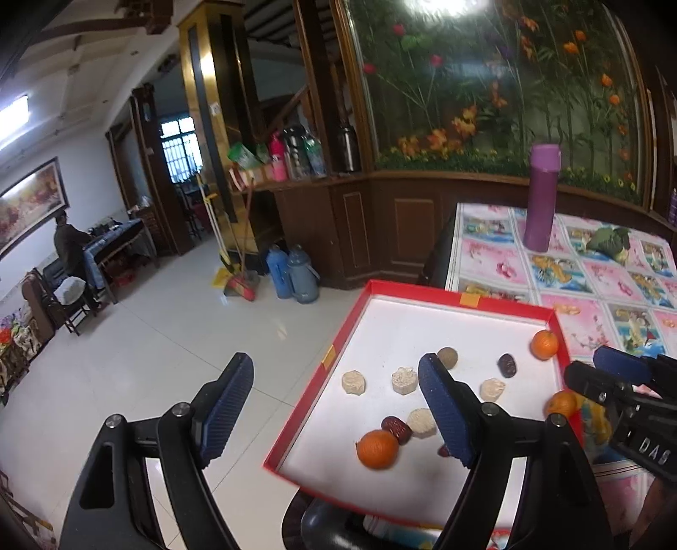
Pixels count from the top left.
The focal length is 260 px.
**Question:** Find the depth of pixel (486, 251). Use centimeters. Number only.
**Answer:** 43.9

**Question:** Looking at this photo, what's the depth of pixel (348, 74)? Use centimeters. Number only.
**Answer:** 108.4

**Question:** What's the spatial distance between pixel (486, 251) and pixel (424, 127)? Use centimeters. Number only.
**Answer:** 107.4

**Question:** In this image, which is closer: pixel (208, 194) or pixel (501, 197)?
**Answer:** pixel (501, 197)

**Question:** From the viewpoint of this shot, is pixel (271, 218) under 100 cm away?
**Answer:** No

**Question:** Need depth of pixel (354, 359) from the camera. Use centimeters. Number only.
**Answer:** 27.2

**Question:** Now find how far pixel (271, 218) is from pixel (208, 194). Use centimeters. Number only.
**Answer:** 62.3

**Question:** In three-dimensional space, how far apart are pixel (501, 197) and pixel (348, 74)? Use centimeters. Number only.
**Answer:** 105.8

